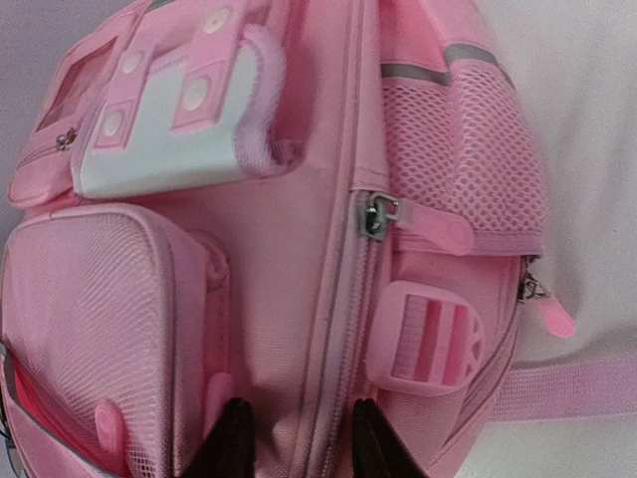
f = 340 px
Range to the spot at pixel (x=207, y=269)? About 0.098m.
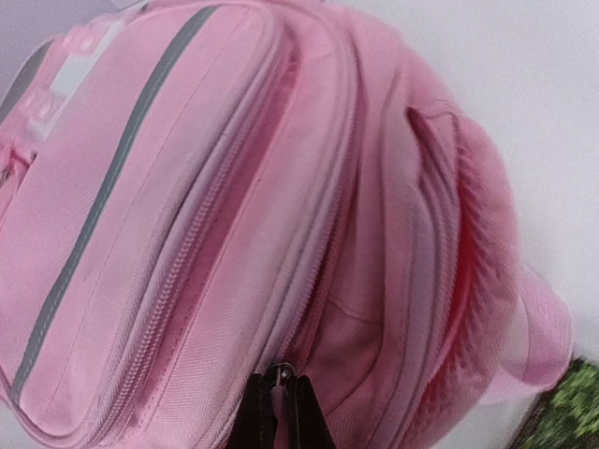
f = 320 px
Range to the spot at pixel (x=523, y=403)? About 0.099m.
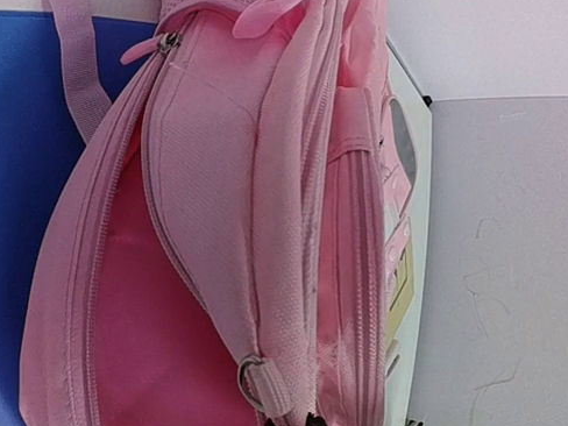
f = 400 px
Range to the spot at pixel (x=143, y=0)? About 0.222m.
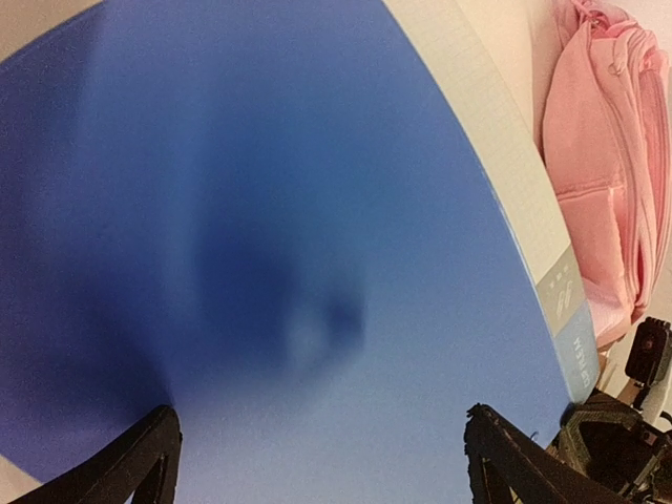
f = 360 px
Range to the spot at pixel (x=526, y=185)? About 0.149m.
